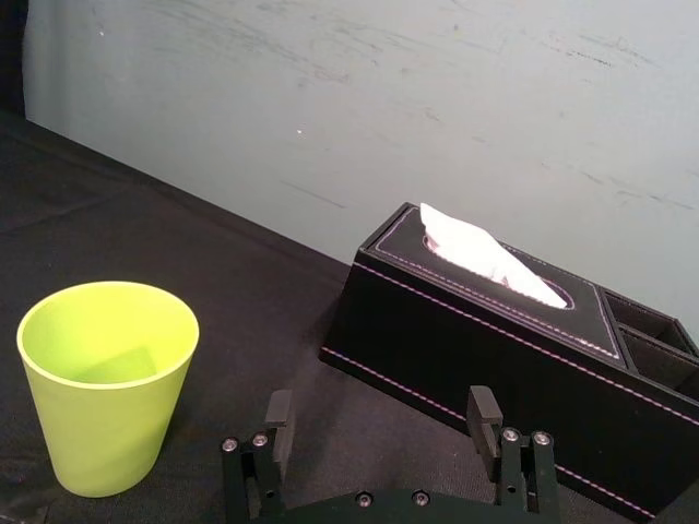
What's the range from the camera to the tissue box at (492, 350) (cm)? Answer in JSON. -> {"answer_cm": 26.3}
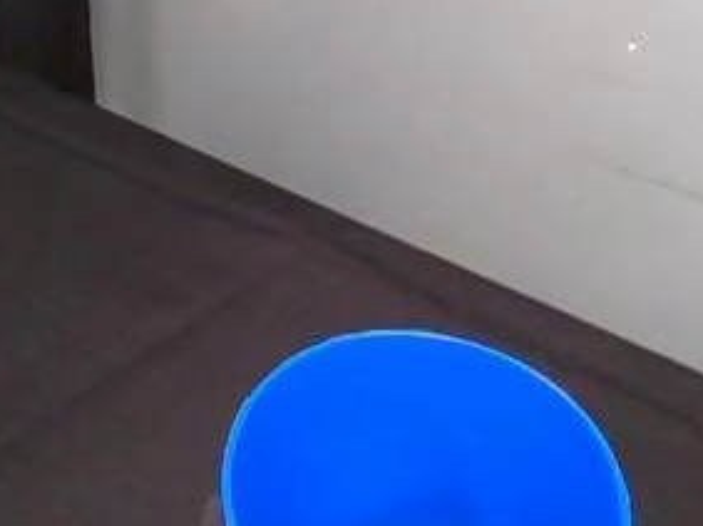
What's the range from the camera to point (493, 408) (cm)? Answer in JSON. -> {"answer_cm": 17.1}
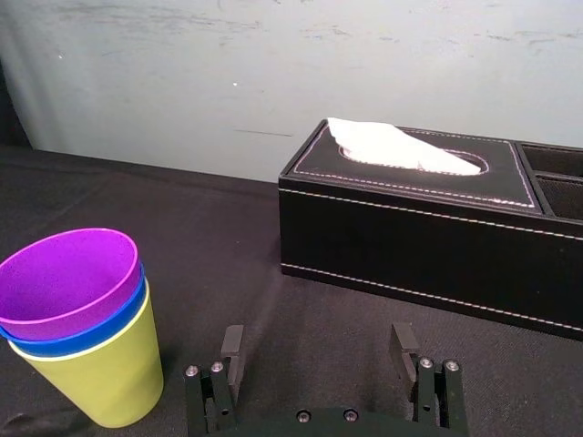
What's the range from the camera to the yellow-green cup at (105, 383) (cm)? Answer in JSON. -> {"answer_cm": 17.3}
